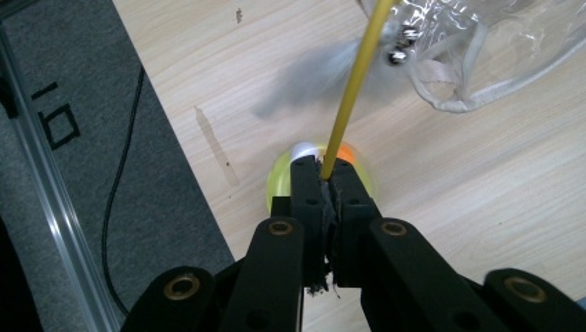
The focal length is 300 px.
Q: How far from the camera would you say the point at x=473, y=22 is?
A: Close to 28.0cm.
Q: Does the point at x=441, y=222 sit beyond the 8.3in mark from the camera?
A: Yes
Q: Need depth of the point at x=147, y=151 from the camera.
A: Roughly 95.3cm.
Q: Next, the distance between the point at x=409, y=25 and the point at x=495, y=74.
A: I'd say 9.3cm.
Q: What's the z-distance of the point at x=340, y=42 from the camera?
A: About 29.5cm from the camera.
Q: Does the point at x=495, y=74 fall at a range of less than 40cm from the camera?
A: Yes
